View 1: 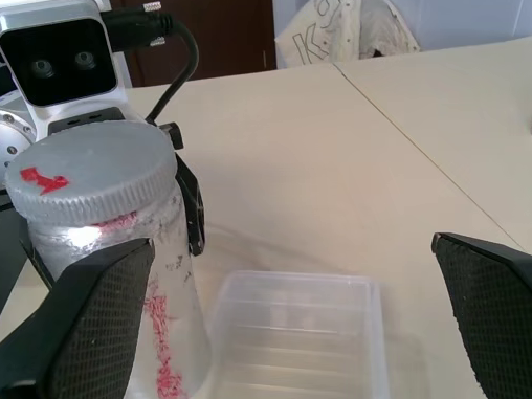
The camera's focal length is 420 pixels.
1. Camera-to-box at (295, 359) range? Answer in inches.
About 10.0 inches
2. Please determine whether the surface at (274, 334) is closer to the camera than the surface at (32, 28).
Nope
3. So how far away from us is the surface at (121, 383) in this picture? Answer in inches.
About 3.1 inches
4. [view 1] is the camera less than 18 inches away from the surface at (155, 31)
Yep
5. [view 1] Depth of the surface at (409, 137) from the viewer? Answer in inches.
About 19.1 inches
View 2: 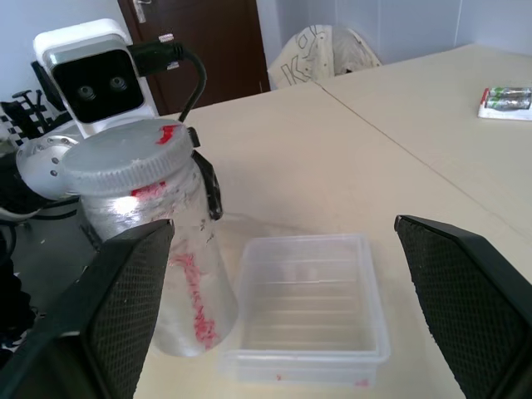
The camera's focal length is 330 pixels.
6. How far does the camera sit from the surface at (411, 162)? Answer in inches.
About 15.6 inches
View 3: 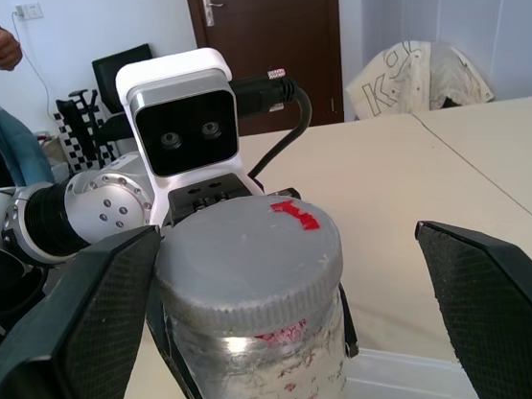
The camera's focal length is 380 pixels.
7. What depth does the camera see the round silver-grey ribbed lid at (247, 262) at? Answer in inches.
About 3.5 inches
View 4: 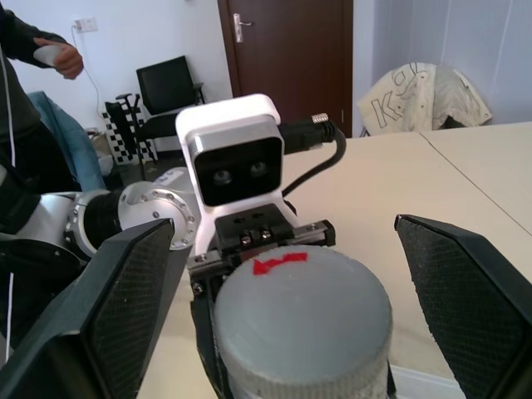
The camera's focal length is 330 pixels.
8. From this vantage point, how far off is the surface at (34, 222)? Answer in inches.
About 10.9 inches
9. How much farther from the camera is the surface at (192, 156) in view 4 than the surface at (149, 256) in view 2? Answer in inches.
2.3 inches
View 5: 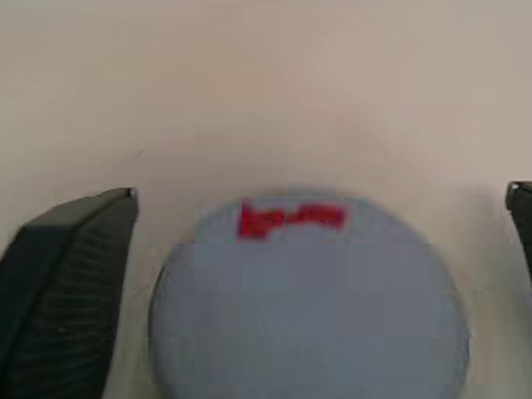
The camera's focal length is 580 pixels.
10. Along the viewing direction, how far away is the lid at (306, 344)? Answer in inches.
About 3.0 inches
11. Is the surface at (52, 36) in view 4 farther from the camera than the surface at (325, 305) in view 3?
Yep
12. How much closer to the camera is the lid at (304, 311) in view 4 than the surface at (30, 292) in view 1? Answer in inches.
9.2 inches
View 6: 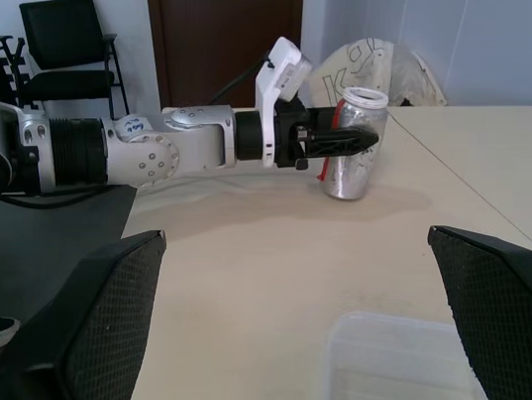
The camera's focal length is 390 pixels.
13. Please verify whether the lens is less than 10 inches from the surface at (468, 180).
Nope
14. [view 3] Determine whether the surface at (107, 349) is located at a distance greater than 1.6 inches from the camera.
Yep
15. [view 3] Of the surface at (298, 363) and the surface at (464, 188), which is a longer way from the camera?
The surface at (464, 188)
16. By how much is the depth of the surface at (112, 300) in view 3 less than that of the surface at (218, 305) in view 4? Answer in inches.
0.9 inches
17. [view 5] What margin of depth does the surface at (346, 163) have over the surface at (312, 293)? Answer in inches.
About 1.6 inches
